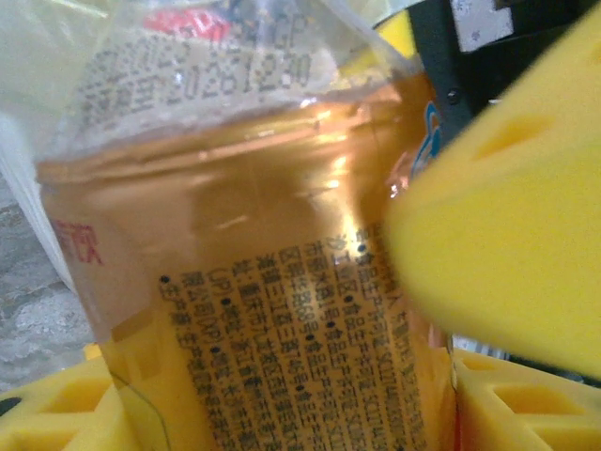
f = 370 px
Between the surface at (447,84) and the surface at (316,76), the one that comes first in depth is the surface at (316,76).
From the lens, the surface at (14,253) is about 35.5 centimetres away.
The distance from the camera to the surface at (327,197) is 5.3 centimetres.
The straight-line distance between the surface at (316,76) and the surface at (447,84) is 9.5 centimetres.
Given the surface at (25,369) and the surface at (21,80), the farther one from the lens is the surface at (25,369).
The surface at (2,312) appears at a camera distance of 32.2 centimetres.
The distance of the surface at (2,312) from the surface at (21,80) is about 28.0 centimetres.
